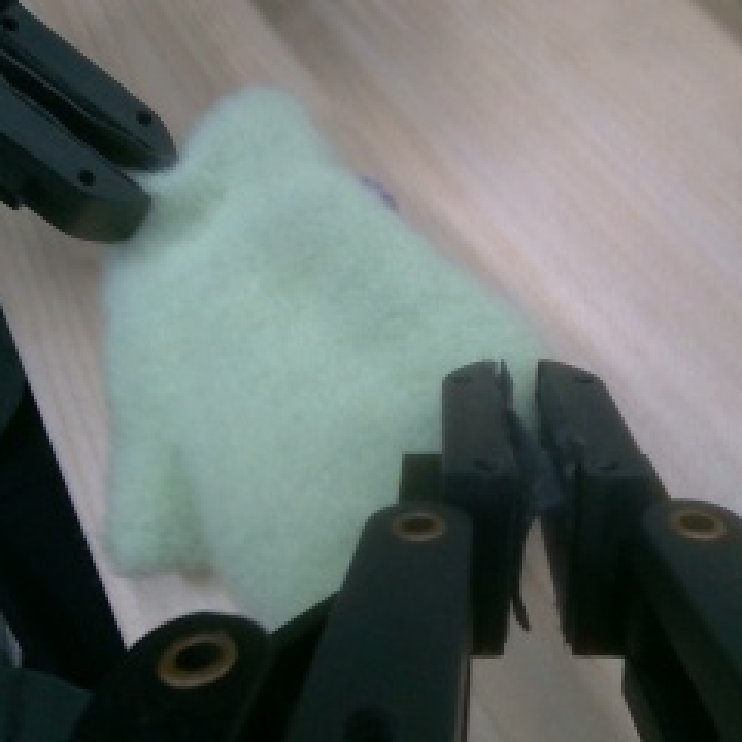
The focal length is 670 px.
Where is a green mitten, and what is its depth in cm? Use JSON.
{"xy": [298, 319], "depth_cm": 12.2}
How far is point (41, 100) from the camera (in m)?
0.15
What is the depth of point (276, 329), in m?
0.12
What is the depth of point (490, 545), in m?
0.07
